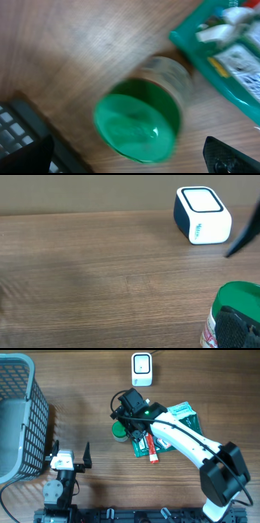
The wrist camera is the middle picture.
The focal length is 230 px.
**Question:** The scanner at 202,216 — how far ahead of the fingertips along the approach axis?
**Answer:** approx. 35.6 centimetres

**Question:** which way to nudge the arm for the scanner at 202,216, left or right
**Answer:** right

